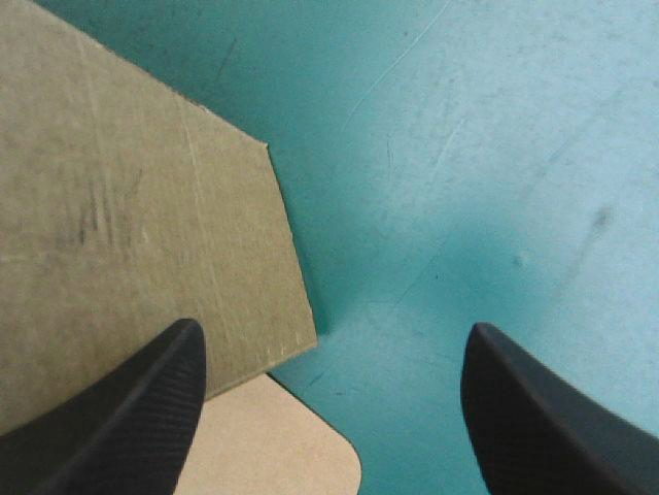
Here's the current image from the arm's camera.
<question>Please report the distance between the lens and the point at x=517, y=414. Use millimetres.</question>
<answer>92mm.</answer>
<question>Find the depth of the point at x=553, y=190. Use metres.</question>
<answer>About 0.222m.</answer>
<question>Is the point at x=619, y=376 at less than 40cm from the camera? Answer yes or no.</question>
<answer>yes</answer>
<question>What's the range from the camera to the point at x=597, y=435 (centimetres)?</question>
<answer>I'd say 7.5cm.</answer>
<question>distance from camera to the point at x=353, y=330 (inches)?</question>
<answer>9.7in or so.</answer>
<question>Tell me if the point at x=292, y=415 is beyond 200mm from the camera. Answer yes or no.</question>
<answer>yes</answer>
